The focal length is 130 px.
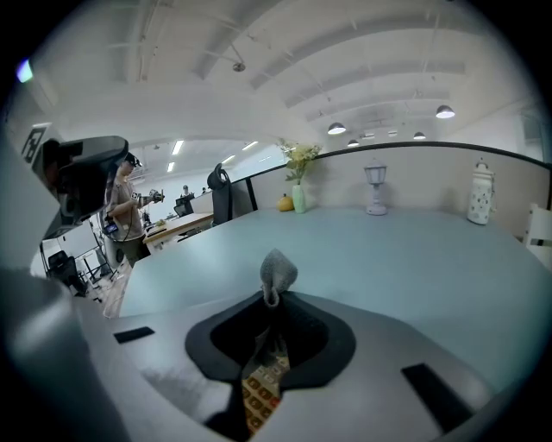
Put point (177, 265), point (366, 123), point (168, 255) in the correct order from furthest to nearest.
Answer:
point (366, 123), point (168, 255), point (177, 265)

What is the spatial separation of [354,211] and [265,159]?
5.202 meters

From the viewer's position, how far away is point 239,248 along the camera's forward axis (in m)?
0.351

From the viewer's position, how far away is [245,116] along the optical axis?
2.399m

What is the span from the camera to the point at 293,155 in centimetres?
49.7

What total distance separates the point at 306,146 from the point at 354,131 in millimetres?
6123

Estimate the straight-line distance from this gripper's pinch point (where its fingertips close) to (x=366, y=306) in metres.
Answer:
0.122

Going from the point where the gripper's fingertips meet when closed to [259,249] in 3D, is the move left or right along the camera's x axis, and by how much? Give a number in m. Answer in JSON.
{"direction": "left", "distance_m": 0.038}

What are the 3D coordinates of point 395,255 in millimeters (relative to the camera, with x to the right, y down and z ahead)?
(215, 55, 183)

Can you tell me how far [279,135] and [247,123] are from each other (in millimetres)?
1083

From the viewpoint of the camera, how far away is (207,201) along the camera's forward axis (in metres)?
1.492

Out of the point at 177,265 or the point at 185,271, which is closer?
the point at 185,271

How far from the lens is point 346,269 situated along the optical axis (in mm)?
190

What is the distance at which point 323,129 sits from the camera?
4.703 m

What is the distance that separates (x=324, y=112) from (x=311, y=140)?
116.5 cm

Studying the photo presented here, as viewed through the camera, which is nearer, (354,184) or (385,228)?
(385,228)

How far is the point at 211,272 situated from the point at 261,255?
11.8cm

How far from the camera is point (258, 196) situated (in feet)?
2.949

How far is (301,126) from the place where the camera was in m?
3.966

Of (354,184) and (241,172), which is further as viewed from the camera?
(241,172)

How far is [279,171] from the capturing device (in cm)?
70.8

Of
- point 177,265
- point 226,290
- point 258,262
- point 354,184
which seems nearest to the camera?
point 226,290

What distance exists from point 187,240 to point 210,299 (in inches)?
18.17

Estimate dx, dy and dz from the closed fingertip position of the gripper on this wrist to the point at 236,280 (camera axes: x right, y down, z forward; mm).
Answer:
(-66, 49, 112)

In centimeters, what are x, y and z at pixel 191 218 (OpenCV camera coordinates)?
(-95.2, -6.6, 130.4)

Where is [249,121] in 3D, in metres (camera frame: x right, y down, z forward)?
(-0.626, -2.393, 2.503)

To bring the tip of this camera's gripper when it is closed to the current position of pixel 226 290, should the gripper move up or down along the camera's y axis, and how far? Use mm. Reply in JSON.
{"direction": "down", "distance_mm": 58}
